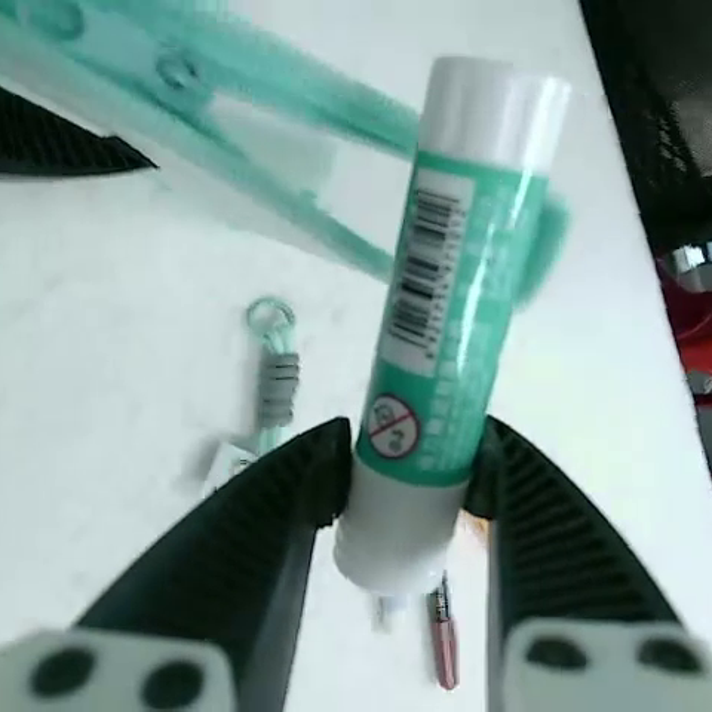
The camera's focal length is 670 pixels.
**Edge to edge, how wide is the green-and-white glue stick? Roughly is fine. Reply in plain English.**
Maybe 2 centimetres.

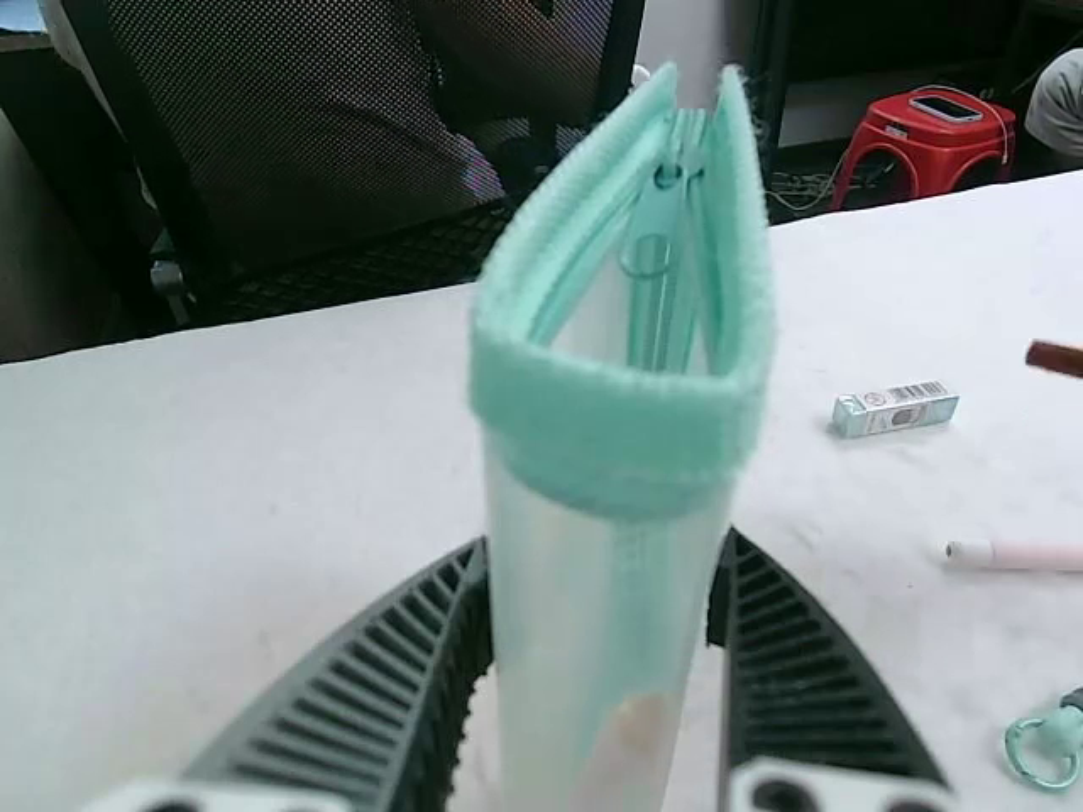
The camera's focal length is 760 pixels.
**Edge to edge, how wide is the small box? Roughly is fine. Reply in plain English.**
Maybe 2 centimetres.

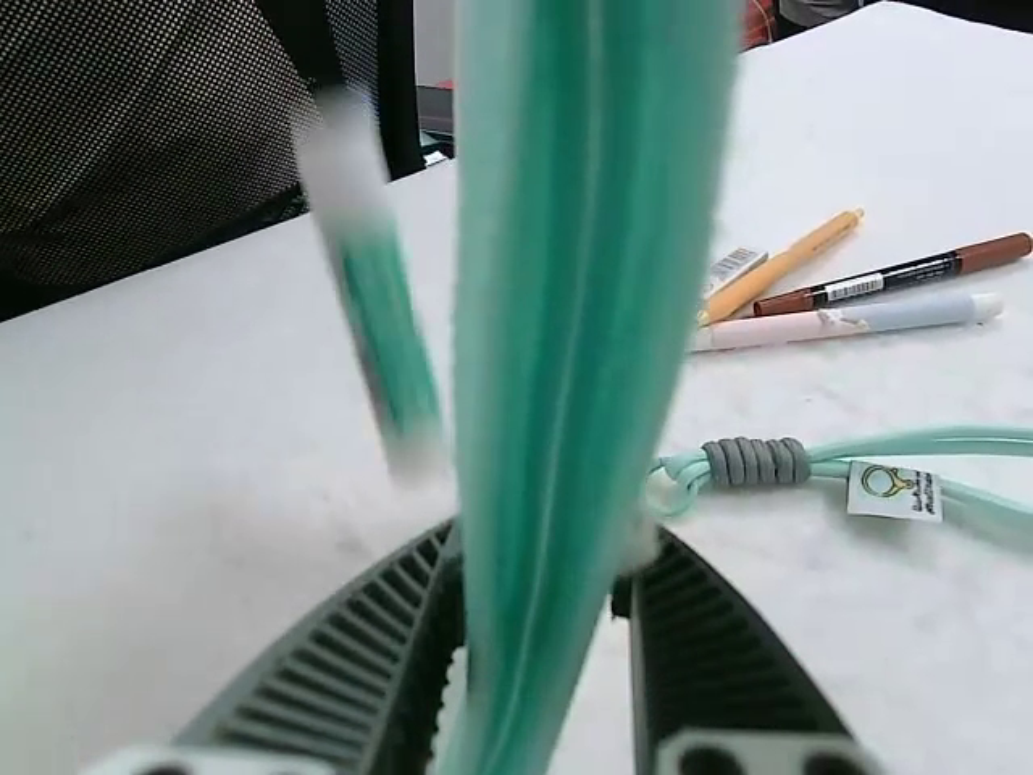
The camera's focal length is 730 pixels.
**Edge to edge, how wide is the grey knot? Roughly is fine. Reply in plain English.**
Maybe 2 centimetres.

